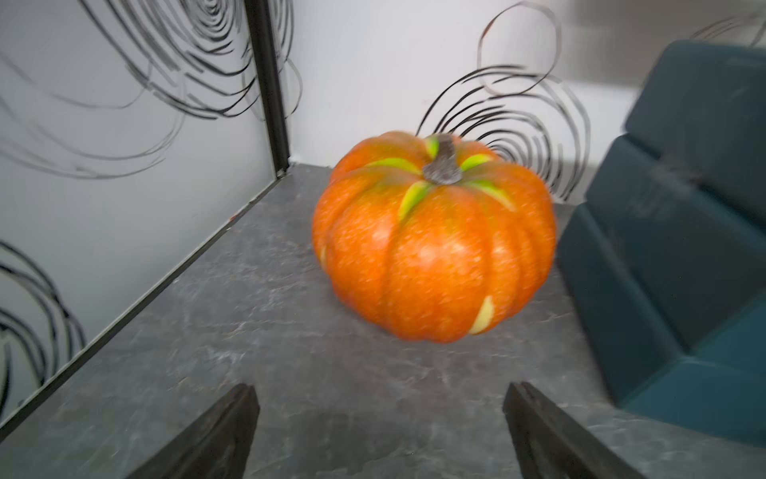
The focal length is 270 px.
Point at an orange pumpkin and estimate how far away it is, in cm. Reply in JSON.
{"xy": [431, 244], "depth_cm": 18.1}
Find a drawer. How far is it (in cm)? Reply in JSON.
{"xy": [683, 248], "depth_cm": 18.2}
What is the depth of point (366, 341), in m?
0.252
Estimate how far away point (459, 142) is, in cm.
28.0
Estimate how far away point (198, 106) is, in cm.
37.2
